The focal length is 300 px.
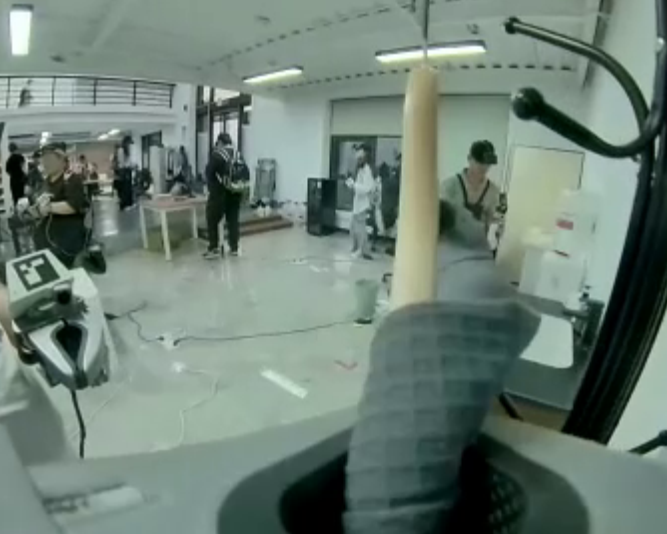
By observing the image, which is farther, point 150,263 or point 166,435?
point 150,263

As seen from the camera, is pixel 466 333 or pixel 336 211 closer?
pixel 466 333

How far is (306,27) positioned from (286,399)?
3663mm

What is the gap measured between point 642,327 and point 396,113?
4.801 metres

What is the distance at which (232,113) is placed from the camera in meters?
5.696

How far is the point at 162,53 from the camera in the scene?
11.782 feet

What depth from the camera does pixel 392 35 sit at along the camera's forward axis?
2.778 m

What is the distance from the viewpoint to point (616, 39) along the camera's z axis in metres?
1.088

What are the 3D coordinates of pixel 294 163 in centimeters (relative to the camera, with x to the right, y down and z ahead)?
(-77.4, -191.8, 556.7)

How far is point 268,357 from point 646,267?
2.200m

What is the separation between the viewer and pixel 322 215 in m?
5.444

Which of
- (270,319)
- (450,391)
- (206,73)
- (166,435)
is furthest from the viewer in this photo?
(206,73)

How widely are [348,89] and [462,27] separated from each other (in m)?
2.479

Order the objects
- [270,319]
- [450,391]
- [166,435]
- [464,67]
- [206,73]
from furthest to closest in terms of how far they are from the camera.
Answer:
[206,73]
[464,67]
[270,319]
[166,435]
[450,391]

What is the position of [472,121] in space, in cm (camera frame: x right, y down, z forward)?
(185.3, -205.7, 359.8)

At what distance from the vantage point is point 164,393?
1.770 metres

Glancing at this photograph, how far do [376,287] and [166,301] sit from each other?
204.7 centimetres

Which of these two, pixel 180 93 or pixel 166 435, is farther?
pixel 180 93

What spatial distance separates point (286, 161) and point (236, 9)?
323.0 centimetres

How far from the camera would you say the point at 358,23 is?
8.810 feet

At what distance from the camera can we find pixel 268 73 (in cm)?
380.1

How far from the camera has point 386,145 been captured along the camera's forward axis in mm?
4505

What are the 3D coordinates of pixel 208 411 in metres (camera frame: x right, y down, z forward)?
(-0.726, 0.798, 1.649)
